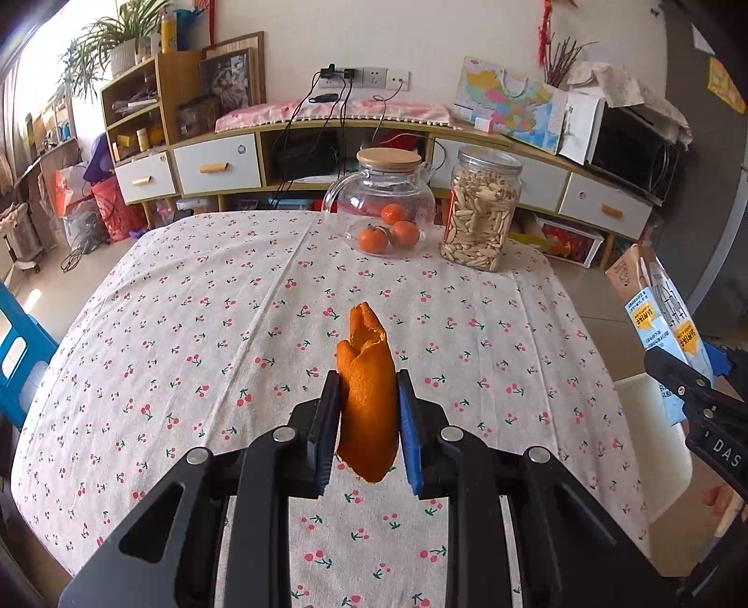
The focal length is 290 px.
[request] Is the orange peel at pixel <367, 446> skinnier than 0.009 m?
[reply] no
[request] Horizontally in the image, is the orange peel at pixel <367, 446> on the left or the right of the cherry-print cloth at pixel <216, 326>?
[reply] right
[request] If someone dragged the cherry-print cloth at pixel <216, 326> to the orange peel at pixel <367, 446>, would that drag bring the object closer to the camera or farther from it?
[reply] closer
[request] The cherry-print cloth at pixel <216, 326> stays where it is. Does the orange peel at pixel <367, 446> need to move up or down in the image to get there?
[reply] up
